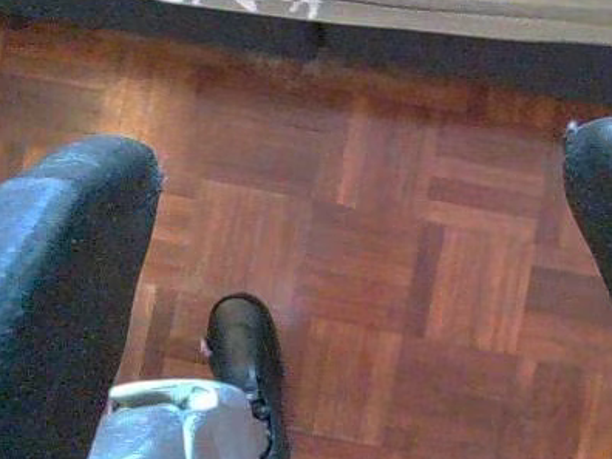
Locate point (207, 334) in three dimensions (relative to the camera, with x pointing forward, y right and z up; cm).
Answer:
(70.1, -10.4, -11.3)

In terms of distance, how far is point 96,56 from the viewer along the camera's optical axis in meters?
0.711

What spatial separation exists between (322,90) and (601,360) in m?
0.430

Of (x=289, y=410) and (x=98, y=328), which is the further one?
(x=289, y=410)

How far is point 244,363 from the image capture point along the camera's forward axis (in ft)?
2.165

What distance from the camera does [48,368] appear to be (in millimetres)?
69

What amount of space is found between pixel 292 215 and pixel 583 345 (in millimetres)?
351

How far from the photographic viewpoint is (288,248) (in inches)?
27.54

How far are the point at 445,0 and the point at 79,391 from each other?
1.371 feet

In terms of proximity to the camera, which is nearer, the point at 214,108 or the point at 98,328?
the point at 98,328

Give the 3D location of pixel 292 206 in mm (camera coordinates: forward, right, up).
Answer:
(698, -13, 26)

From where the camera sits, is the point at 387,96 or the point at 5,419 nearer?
the point at 5,419

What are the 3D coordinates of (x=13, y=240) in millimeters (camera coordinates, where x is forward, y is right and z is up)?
(68, -30, -1)

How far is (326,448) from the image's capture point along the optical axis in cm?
70.1

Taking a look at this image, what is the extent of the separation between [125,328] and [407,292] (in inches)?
24.12

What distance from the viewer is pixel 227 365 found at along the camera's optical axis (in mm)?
665

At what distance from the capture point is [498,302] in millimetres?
677

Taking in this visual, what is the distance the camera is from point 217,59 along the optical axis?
700 millimetres

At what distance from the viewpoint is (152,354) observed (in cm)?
71.8

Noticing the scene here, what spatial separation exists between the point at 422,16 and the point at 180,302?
1.371 ft

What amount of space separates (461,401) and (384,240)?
196 mm
